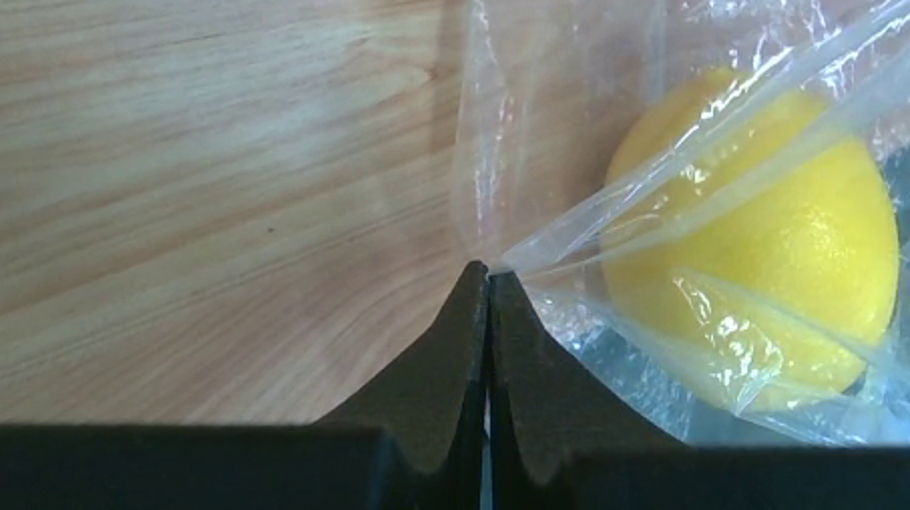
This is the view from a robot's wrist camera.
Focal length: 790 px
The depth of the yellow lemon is 16.6 centimeters.
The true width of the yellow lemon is 6.5 centimeters.
